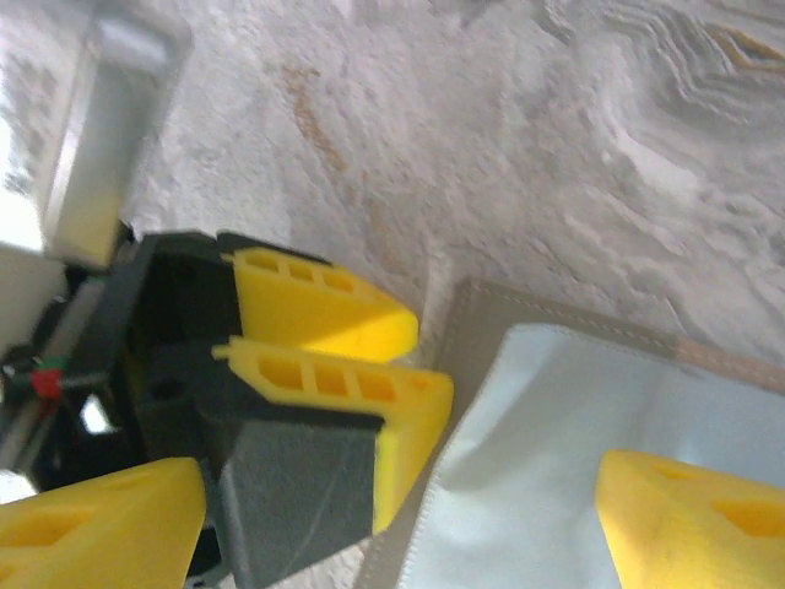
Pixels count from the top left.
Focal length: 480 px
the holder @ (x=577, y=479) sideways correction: right: 1.7 in
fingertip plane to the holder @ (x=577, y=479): 0.7 in
